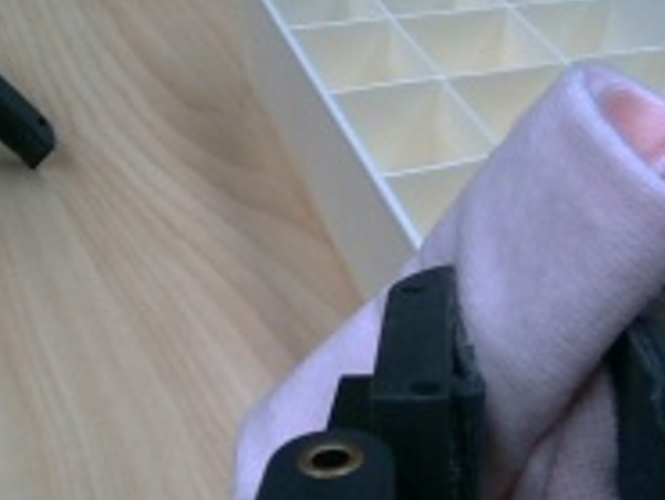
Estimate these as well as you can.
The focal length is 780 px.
(1) Give me the depth of the spot at 332,275.
Solution: 0.317 metres
(2) Not the pixel distance, the real one: how far is the spot at 555,455 from the spot at 199,429?
Solution: 0.191 metres
(3) Which is further off, the spot at 235,80 or the spot at 533,163?
Solution: the spot at 235,80
(4) Who's farther from the camera here, the spot at 66,84 or the spot at 44,401?
Solution: the spot at 66,84
(5) Give me the depth of the spot at 555,455.
Solution: 0.088 metres
(6) i need the depth for the spot at 199,429
Solution: 0.263 metres
(7) Estimate the distance that separates the spot at 533,163 and the spot at 332,275.
Solution: 0.231 metres
